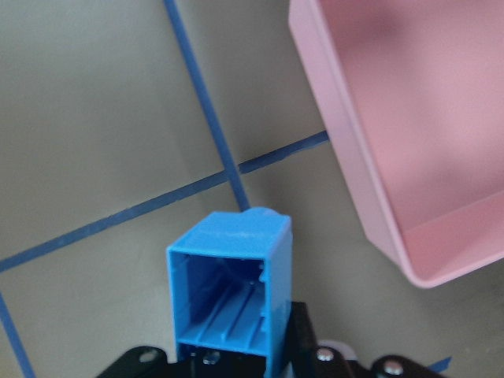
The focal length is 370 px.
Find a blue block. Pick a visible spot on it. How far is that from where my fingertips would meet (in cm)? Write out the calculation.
Where the fingertips would meet: pixel (282, 321), depth ~ 16.0 cm
Blue block: pixel (230, 264), depth ~ 16.3 cm
Forward = object depth - fingertip depth = 16.3 - 16.0 = 0.3 cm
Right of the fingertips ~ -2.3 cm
Down from the fingertips ~ -2.5 cm
Total distance = sqrt(forward**2 + right**2 + down**2) = sqrt(0.3**2 + (-2.3)**2 + (-2.5)**2) = 3.4 cm
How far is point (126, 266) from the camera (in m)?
0.336
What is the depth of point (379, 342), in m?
0.342
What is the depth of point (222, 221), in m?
0.154
